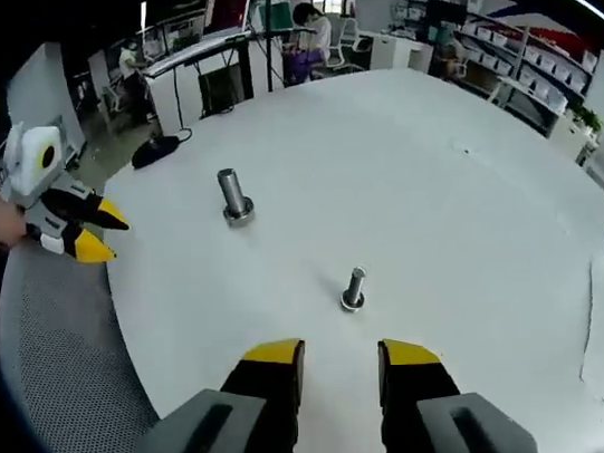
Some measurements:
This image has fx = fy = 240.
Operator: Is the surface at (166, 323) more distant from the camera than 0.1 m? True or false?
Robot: True
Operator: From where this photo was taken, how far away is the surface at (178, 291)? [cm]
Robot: Around 21.9 cm
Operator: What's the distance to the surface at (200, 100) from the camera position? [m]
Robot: Around 1.724 m
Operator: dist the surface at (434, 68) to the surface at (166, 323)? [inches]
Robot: Around 170.3 in
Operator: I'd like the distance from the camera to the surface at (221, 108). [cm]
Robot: Around 51.1 cm
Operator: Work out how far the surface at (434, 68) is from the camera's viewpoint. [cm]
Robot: Around 274.8 cm
